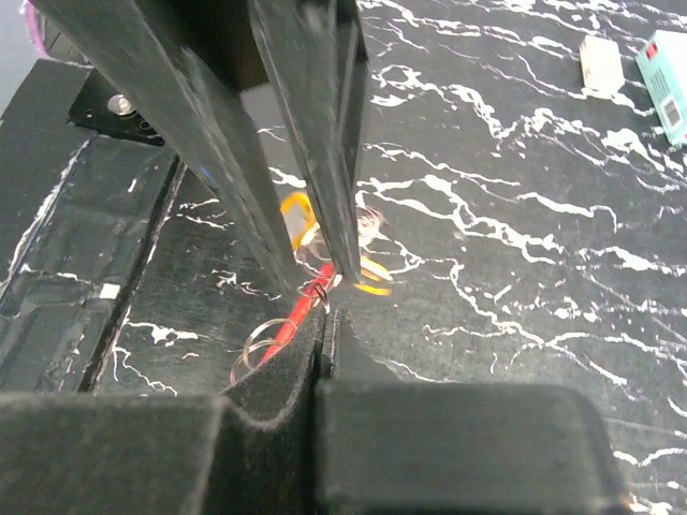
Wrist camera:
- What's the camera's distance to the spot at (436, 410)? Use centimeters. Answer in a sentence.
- The depth of the spot at (436, 410) is 3.2 cm.
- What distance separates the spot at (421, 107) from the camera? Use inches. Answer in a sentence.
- Seen from the camera, the spot at (421, 107) lies at a depth of 15.5 in.
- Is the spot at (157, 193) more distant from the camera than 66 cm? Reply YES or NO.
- NO
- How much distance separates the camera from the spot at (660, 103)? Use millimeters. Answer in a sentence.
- The spot at (660, 103) is at a depth of 430 mm.
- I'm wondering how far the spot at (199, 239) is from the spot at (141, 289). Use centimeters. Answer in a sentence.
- In the real scene, the spot at (141, 289) and the spot at (199, 239) are separated by 4.8 cm, point to point.
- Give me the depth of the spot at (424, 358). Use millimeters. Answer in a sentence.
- Along the camera's viewing axis, the spot at (424, 358) is 296 mm out.
